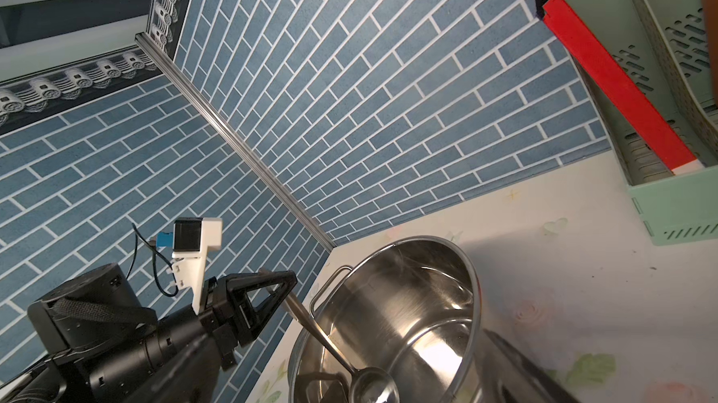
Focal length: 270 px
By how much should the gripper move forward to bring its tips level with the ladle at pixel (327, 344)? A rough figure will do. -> 178 millimeters.
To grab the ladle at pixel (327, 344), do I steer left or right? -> Left.
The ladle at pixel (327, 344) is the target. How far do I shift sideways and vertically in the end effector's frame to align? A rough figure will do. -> 17 millimeters to the left and 249 millimeters down.
